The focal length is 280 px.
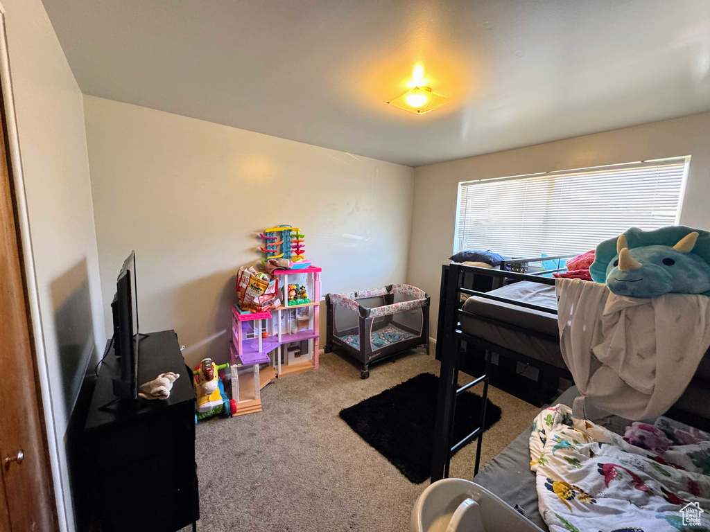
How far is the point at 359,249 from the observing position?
3.43 meters

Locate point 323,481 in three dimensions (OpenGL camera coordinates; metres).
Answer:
(-0.19, -1.26, -1.64)

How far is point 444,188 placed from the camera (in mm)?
3453

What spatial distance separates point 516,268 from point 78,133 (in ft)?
10.9

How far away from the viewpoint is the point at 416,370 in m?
2.95

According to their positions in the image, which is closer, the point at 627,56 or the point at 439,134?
the point at 627,56

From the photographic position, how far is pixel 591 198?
2.39 meters

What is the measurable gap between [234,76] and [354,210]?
1895mm

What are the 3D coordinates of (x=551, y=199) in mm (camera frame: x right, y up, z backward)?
(1847, 629, -2625)

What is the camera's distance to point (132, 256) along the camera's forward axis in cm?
150

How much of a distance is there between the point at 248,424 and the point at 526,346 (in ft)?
6.43

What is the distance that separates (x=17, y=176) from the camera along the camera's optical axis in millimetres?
803

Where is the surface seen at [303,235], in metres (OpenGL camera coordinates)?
(-0.52, 0.30, -2.81)

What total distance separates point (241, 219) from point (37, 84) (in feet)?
5.27

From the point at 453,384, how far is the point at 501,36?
5.34ft

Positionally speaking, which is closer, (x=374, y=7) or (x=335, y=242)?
(x=374, y=7)

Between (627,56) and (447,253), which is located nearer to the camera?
(627,56)

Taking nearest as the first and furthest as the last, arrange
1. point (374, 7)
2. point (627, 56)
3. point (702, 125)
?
point (374, 7), point (627, 56), point (702, 125)

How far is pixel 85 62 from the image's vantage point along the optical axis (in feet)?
4.90

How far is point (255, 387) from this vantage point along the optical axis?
2326mm

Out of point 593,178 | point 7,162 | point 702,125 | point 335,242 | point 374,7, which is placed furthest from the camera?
point 335,242

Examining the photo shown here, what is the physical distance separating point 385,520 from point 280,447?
80 cm

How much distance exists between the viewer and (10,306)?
748mm
